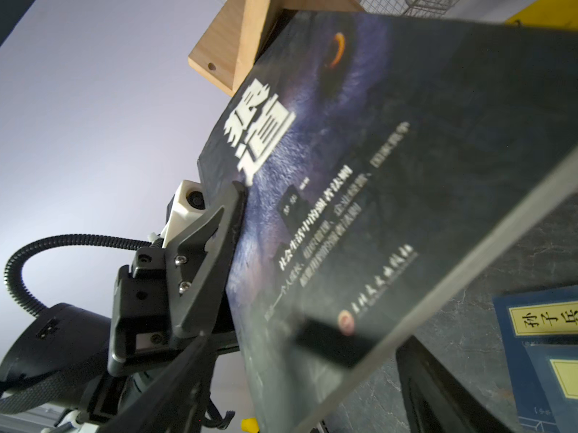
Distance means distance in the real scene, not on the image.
Query: How long would a straight line from the spot at (98, 219) to the spot at (98, 351) be?
Result: 0.523 m
Query: For the log: distance between the spot at (322, 345) and the spot at (458, 116)?
Result: 0.075 m
Query: How much distance lies between the spot at (339, 161) and the spot at (115, 156), point to point?
Result: 0.674 m
